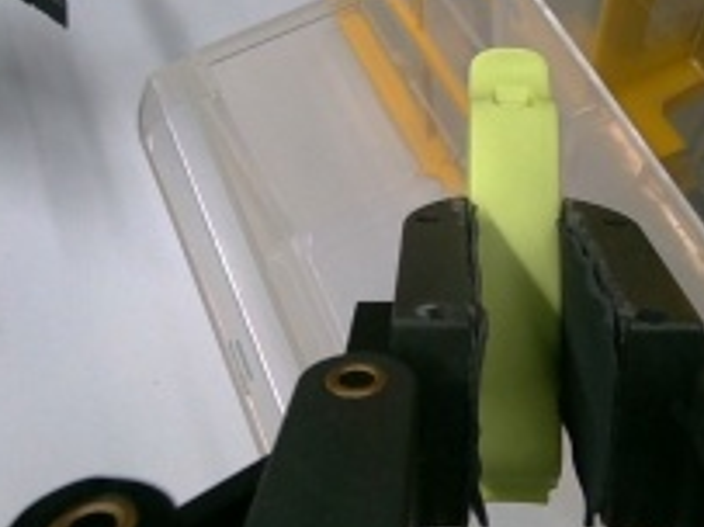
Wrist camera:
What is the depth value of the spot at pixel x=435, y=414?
2.8 inches
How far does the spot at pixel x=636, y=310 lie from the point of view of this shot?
2.7 inches
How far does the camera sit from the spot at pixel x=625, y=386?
2.6 inches
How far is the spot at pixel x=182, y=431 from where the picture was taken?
16.5 inches
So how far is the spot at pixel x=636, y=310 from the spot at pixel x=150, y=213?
17.1 inches
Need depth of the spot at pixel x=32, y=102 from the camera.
20.5 inches
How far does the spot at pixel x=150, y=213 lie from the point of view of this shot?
18.7 inches
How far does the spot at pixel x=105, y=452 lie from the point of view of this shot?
16.6 inches
